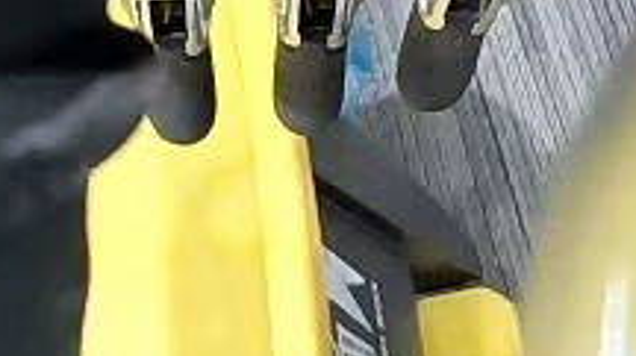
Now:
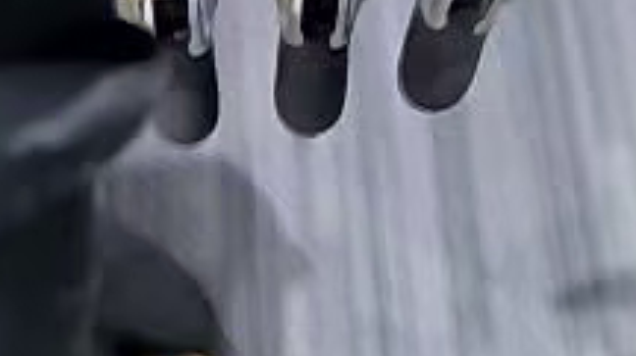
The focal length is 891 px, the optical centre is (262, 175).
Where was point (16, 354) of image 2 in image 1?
on the gripper
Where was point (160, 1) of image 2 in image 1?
on the gripper
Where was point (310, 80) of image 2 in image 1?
on the gripper
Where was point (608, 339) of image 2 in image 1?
out of view
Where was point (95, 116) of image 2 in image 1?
on the gripper
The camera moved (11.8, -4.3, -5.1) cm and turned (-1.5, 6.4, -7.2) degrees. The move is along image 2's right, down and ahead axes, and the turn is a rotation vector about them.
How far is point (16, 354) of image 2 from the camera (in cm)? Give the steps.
Match in image 1: it moves with the camera, so can't triangulate
Depth by eye ≈ 5.7 cm
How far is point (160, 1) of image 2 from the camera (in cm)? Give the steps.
Match in image 1: it moves with the camera, so can't triangulate
Depth by eye ≈ 14.2 cm
